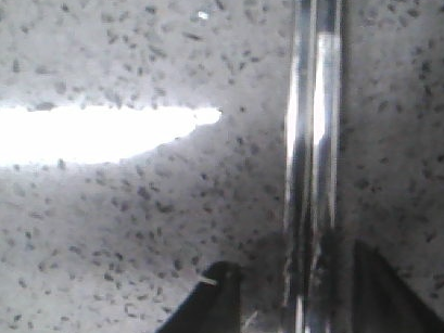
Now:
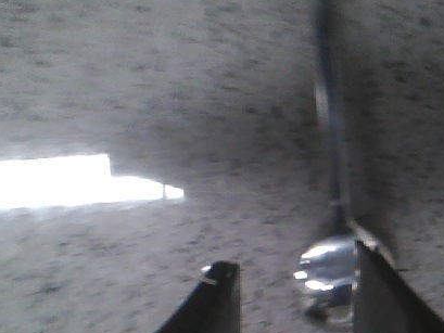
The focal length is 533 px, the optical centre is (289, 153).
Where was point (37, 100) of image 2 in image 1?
[171, 184]
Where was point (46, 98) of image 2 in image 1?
[183, 182]
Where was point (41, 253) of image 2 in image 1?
out of view
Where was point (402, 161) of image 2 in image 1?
out of view
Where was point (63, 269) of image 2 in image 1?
out of view
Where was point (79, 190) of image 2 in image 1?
hidden
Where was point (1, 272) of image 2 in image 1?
out of view
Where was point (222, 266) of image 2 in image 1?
on the gripper
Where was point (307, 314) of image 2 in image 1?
out of view
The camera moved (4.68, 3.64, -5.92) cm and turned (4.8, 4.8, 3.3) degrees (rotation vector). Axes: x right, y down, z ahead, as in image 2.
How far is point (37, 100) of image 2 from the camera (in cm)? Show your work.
In image 1: (171, 184)
Lens distortion: small
Without the rotation = (171, 184) rotated by (-4.8, -4.8, -3.3) degrees = (125, 239)
Parallax in y = 239 - 100 = 139 px
Pixels from centre = 239 - 153 = 86 px
Depth = (focal length · move down - pixels from centre · move ahead) / parallax = (533 · 3.64 - 86 · (-5.92)) / 139 = (1940.12 - (-509.12)) / 139 = 2449.24 / 139 = 17.6 cm
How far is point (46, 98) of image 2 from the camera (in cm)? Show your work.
In image 1: (183, 182)
Lens distortion: small
Without the rotation = (183, 182) rotated by (-4.8, -4.8, -3.3) degrees = (138, 236)
Parallax in y = 236 - 98 = 138 px
Pixels from centre = 236 - 153 = 83 px
Depth = (focal length · move down - pixels from centre · move ahead) / parallax = (533 · 3.64 - 83 · (-5.92)) / 138 = (1940.12 - (-491.36)) / 138 = 2431.48 / 138 = 17.6 cm
